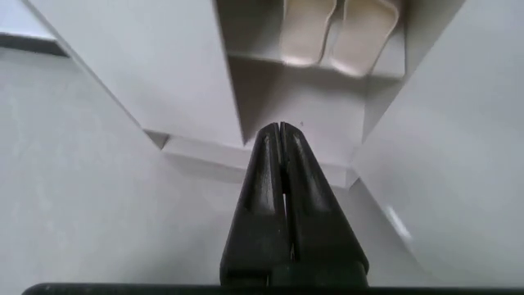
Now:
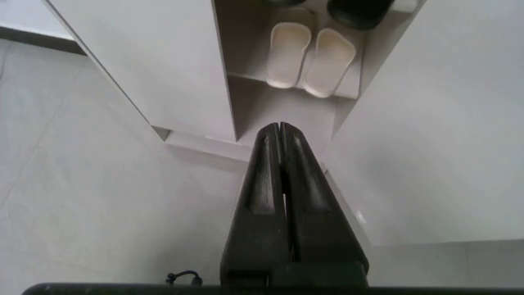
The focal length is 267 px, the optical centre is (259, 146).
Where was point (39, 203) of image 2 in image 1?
[16, 225]
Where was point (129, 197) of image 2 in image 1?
[119, 215]
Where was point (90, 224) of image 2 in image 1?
[72, 249]
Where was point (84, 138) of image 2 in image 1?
[72, 149]
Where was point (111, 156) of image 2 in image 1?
[101, 169]
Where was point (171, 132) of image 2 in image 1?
[169, 138]
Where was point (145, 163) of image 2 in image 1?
[138, 175]
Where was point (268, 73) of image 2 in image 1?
[282, 48]
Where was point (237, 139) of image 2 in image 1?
[245, 142]
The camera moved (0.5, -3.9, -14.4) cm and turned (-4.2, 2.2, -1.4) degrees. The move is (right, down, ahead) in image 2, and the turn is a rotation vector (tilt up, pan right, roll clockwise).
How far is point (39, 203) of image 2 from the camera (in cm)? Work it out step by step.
In image 1: (16, 225)
Lens distortion: small
Without the rotation = (16, 225) rotated by (4.2, -2.2, 1.4) degrees = (0, 200)
Parallax in x = 0 − 39 = -39 px
Pixels from centre = 0 − 259 = -259 px
Depth = (focal length × move right − pixels from centre × move ahead) / parallax = (267 × 0.5 − (-259) × (-14.4)) / (-39) = (133.5 − 3729.6) / (-39) = -3596.1 / (-39) = 92.2 cm
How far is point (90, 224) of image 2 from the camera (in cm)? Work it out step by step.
In image 1: (72, 249)
Lens distortion: small
Without the rotation = (72, 249) rotated by (4.2, -2.2, 1.4) degrees = (59, 225)
Parallax in x = 59 − 90 = -31 px
Pixels from centre = 59 − 259 = -200 px
Depth = (focal length × move right − pixels from centre × move ahead) / parallax = (267 × 0.5 − (-200) × (-14.4)) / (-31) = (133.5 − 2880) / (-31) = -2746.5 / (-31) = 88.6 cm
